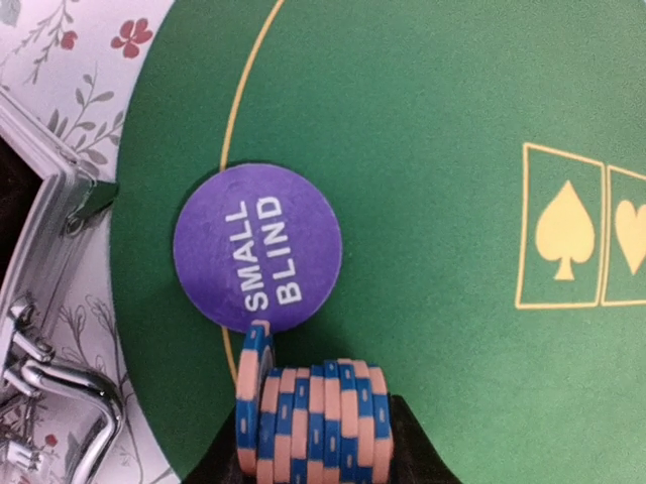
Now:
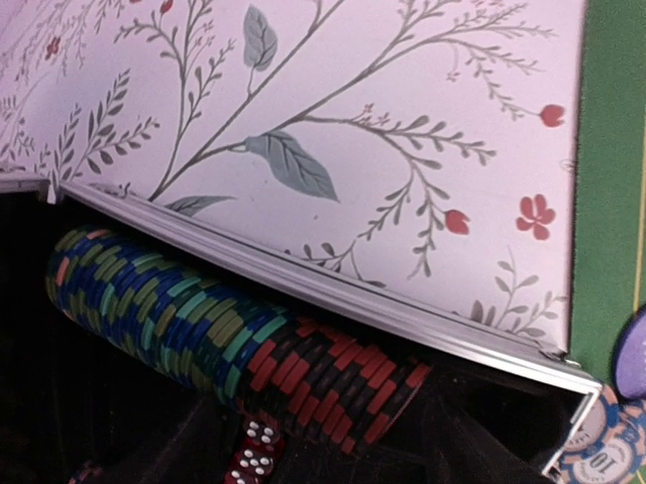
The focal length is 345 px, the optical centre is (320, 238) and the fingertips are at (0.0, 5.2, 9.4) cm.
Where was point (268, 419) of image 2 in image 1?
out of view
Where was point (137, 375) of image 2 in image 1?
out of view
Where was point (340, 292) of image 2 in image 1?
out of view
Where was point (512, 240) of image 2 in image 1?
[102, 56]
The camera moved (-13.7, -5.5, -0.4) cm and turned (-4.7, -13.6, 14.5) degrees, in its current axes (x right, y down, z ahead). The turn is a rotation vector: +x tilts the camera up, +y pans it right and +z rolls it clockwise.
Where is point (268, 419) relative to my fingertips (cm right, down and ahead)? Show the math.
Match in image 1: out of view, so can't triangulate
Depth ≈ 8.6 cm
Right of the camera ≈ -1.4 cm
Down from the camera ≈ 5.1 cm
Offset = (right, down, depth) - fingertips = (-1.4, 5.1, 8.6) - (0.0, 5.2, 9.4) = (-1.4, -0.1, -0.8) cm
Would the fingertips close on that exact spot? yes
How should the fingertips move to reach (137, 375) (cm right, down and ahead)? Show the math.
Match in image 1: out of view, so can't triangulate
Depth ≈ 13.1 cm
Right of the camera ≈ -8.2 cm
Down from the camera ≈ 6.2 cm
Offset = (right, down, depth) - fingertips = (-8.2, 6.2, 13.1) - (0.0, 5.2, 9.4) = (-8.2, 1.0, 3.7) cm
Would the fingertips close on that exact spot? no
